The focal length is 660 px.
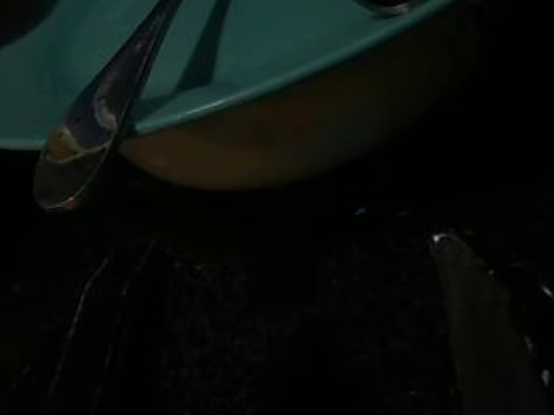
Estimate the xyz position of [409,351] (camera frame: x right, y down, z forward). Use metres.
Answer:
(0.027, 0.030, 0.140)

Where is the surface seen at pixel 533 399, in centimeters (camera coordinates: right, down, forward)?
(2.8, 2.1, 7.4)

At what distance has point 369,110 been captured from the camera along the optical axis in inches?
6.23

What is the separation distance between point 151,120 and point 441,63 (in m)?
0.07

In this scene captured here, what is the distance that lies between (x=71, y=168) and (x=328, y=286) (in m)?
0.07

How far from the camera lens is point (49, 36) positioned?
23.8 centimetres

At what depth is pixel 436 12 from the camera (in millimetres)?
127

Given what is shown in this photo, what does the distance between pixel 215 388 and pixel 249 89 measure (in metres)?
0.07

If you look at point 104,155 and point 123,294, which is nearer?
point 123,294

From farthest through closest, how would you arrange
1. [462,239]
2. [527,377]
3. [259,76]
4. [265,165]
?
[265,165] > [259,76] > [462,239] > [527,377]

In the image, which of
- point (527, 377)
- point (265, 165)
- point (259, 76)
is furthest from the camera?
point (265, 165)

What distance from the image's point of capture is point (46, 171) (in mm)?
137

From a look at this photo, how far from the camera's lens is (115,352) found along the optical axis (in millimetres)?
77

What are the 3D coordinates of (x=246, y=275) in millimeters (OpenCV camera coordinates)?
(-8, 17, 175)

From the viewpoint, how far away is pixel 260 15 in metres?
0.20

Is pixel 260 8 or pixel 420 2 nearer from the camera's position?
pixel 420 2

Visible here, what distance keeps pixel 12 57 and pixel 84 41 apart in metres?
0.03

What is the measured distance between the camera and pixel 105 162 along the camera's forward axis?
132 mm

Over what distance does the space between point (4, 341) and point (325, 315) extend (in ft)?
0.34

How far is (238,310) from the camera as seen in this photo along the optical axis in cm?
16.7

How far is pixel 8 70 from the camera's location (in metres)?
0.22

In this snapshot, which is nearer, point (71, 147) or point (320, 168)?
point (71, 147)
